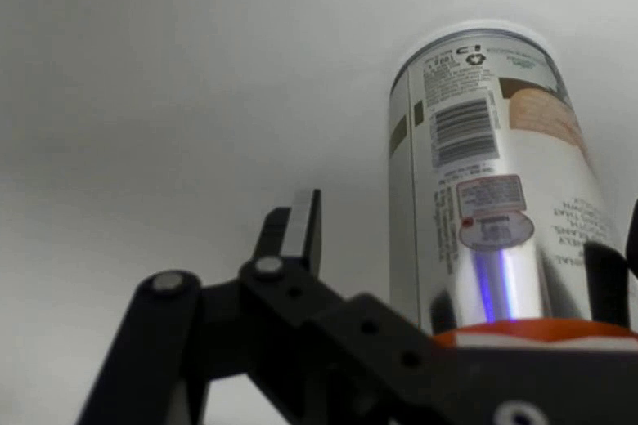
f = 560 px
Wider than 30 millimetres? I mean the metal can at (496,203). Yes
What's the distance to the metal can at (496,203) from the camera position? 6.1 inches
